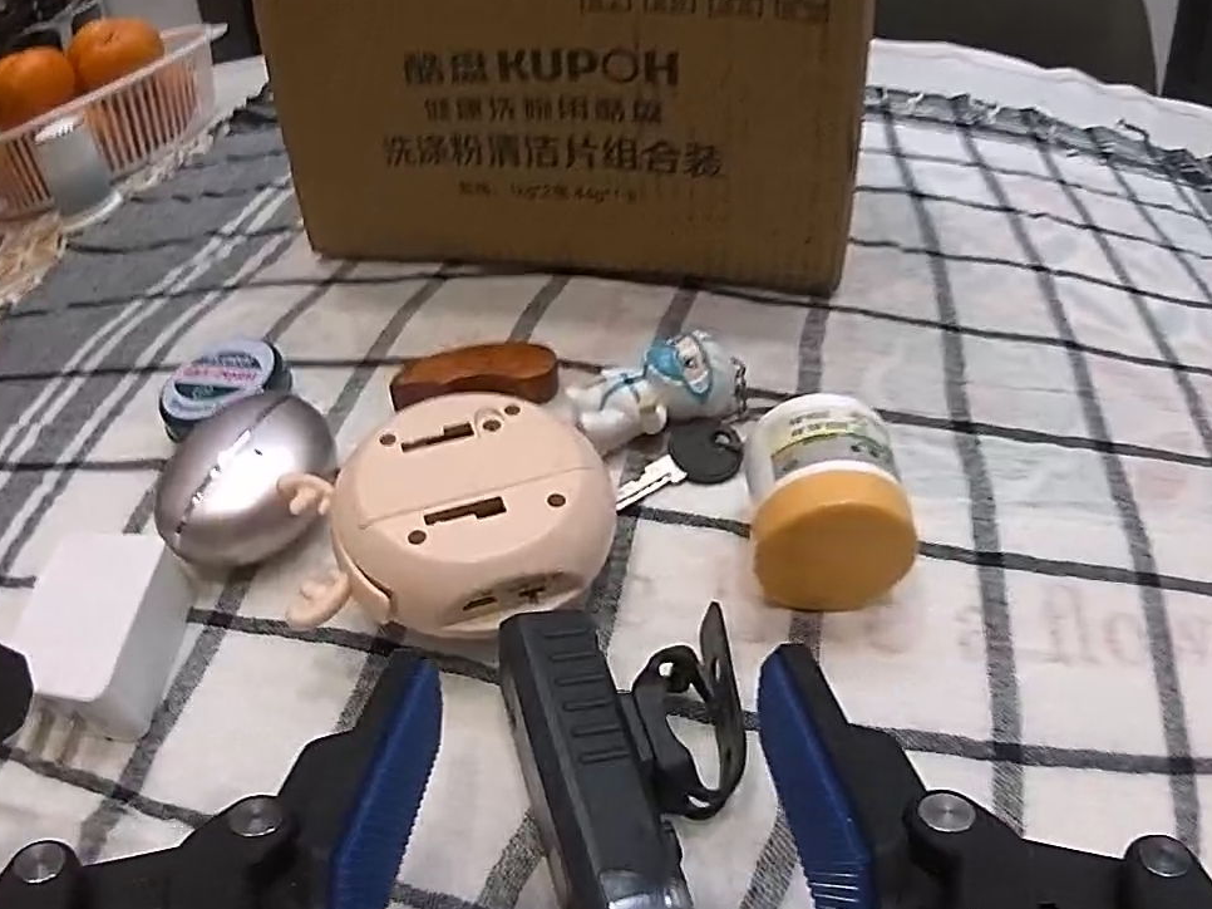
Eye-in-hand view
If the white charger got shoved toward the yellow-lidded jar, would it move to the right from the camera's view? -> Yes
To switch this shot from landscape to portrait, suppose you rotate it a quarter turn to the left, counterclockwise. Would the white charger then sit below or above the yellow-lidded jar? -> Below
